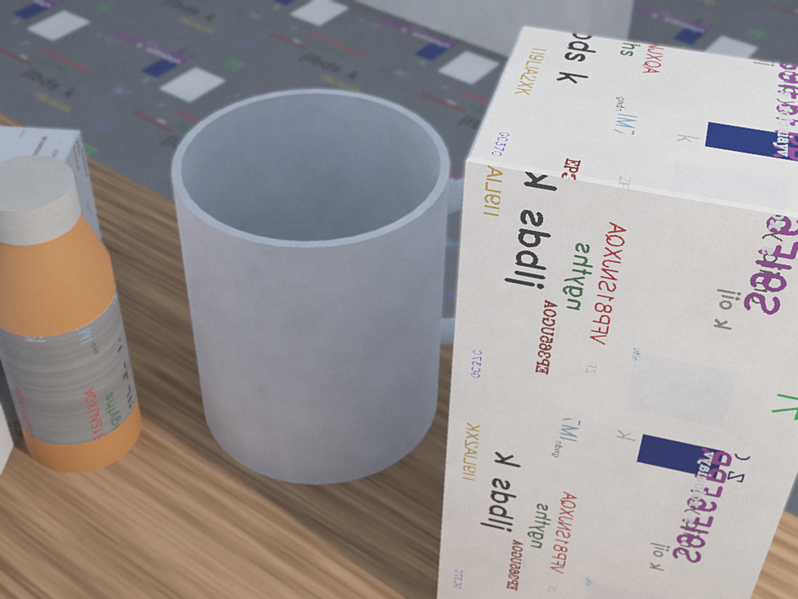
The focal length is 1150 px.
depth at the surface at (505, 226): 262 millimeters.
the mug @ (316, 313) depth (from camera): 358 millimeters.
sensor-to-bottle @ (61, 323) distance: 369 millimeters.
